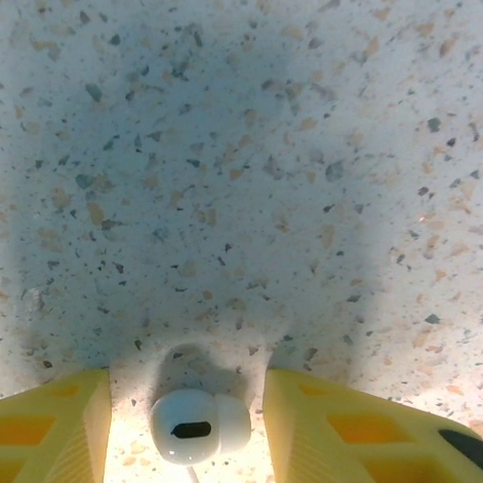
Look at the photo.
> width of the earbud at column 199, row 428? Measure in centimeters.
1.4 cm.
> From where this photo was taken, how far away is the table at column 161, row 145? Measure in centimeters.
7.1 cm.
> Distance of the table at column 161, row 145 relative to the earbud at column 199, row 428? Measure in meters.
0.057 m.
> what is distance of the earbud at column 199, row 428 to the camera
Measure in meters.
0.082 m.
